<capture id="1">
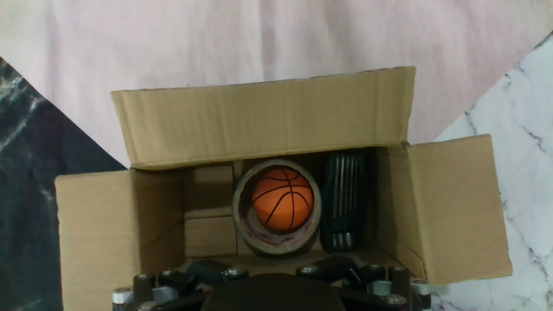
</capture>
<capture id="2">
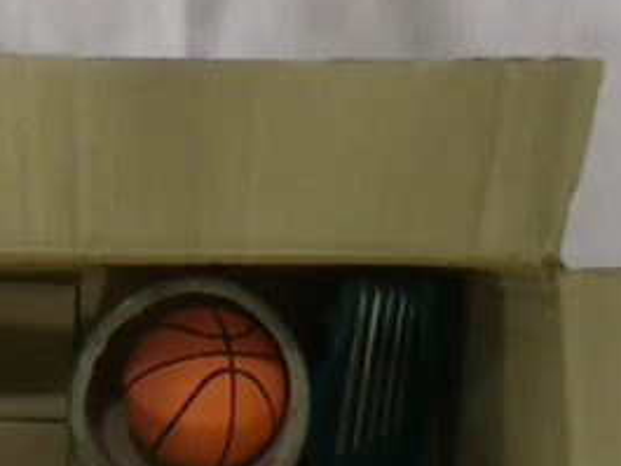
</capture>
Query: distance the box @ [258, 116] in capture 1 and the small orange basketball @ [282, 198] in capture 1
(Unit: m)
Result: about 0.121 m
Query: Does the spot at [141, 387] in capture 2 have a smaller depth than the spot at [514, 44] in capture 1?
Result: yes
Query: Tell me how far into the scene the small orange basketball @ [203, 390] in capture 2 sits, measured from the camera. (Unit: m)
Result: about 0.362 m
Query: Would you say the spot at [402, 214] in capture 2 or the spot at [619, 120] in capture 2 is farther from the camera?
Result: the spot at [619, 120] in capture 2
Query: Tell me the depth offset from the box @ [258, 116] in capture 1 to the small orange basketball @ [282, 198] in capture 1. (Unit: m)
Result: about 0.099 m
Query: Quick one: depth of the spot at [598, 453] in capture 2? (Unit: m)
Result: about 0.300 m
